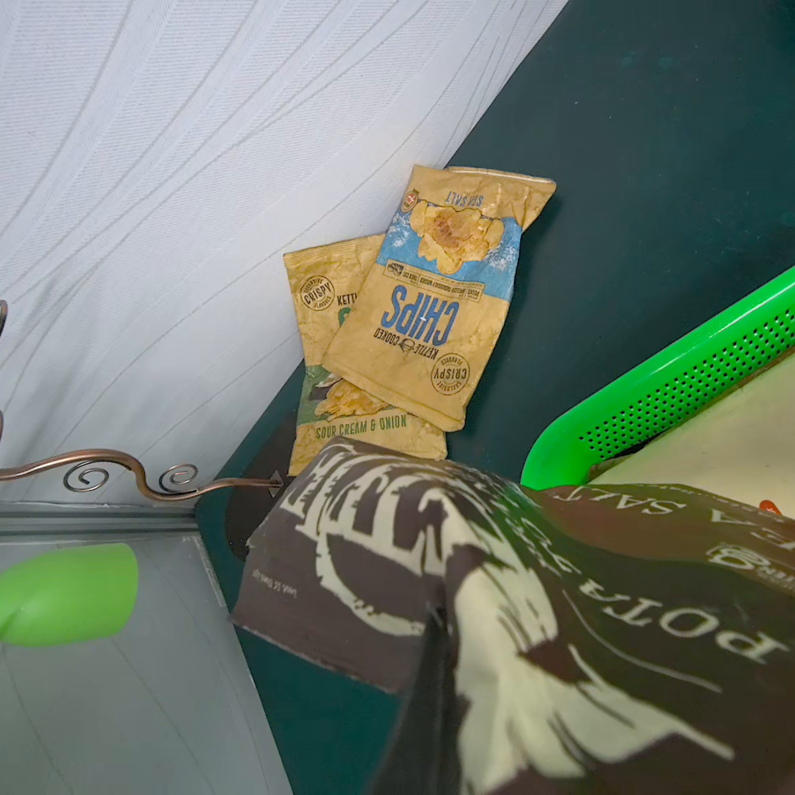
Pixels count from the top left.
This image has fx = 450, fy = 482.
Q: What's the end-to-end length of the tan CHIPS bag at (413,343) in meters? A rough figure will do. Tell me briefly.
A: Roughly 0.27 meters at its longest.
